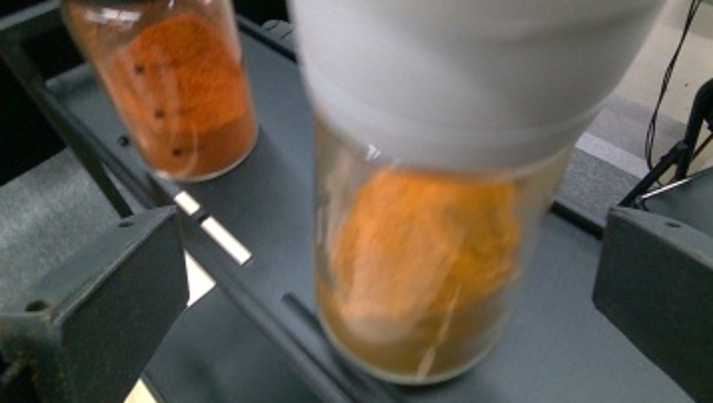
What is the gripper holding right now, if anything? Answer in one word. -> Nothing
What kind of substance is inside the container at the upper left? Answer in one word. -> Powder
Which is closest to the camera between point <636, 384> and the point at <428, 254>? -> point at <428, 254>
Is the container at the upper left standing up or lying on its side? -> It is standing upright.
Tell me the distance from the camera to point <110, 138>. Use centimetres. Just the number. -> 23.1
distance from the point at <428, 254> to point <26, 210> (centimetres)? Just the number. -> 161.2
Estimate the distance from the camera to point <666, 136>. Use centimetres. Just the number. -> 144.8
